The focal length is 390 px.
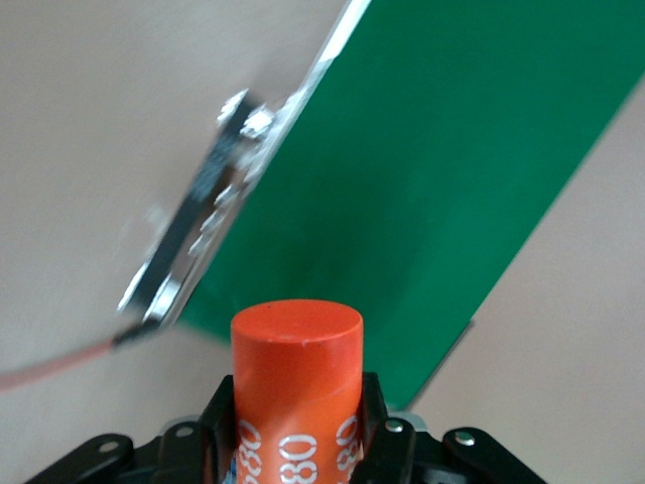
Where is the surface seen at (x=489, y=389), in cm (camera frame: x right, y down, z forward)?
(14.8, 13.0, 35.2)

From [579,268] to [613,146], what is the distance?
0.101m

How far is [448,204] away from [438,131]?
38 mm

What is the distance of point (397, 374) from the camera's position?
0.773 ft

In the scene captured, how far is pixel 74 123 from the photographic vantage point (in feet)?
0.724

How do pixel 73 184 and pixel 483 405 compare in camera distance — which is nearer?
pixel 73 184

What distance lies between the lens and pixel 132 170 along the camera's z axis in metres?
0.235

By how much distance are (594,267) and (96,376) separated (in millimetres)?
402

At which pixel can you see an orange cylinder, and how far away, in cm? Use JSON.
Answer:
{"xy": [297, 353], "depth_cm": 11.5}

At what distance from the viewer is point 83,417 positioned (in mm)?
278

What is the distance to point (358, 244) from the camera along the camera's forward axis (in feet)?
0.673

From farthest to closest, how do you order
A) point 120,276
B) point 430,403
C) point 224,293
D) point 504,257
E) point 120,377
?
point 430,403
point 120,377
point 120,276
point 504,257
point 224,293

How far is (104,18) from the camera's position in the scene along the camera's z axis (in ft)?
0.683

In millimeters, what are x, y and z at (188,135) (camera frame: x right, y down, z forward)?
(-83, -67, 235)

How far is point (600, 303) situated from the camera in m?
0.346

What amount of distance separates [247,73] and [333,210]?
0.104 metres

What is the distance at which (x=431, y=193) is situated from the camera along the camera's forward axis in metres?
0.203

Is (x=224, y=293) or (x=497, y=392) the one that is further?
(x=497, y=392)
